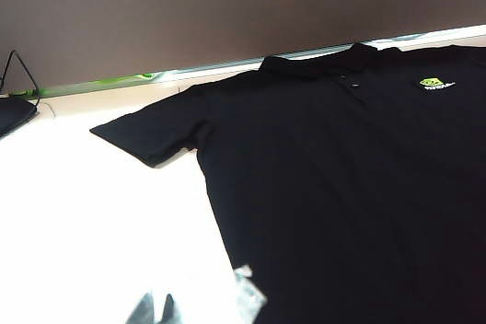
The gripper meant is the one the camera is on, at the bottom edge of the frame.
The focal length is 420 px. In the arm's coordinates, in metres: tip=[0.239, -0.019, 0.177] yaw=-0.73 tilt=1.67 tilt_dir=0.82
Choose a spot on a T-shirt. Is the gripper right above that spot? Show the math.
T-shirt: at (341, 160)
Going straight down, the gripper lands: below the picture
Offset right in the picture ≈ 0.141 m
Offset up in the picture ≈ 0.331 m
Picture right, in the arm's axes = (cos(yaw), sin(yaw)) = (cos(-0.73), sin(-0.73)) = (0.745, -0.667)
Picture up, in the arm's axes = (-sin(yaw), cos(yaw)) = (0.667, 0.745)
Move = offset right × picture right + offset up × picture up = 0.141 × (0.745, -0.667) + 0.331 × (0.667, 0.745) = (0.326, 0.153) m
Target = tip + move = (0.239, -0.019) + (0.326, 0.153) = (0.565, 0.134) m
Distance to move = √(0.326² + 0.153²) = 0.360 m
Lined up (within 0.02 m)? 0.360 ≥ 0.02, so no
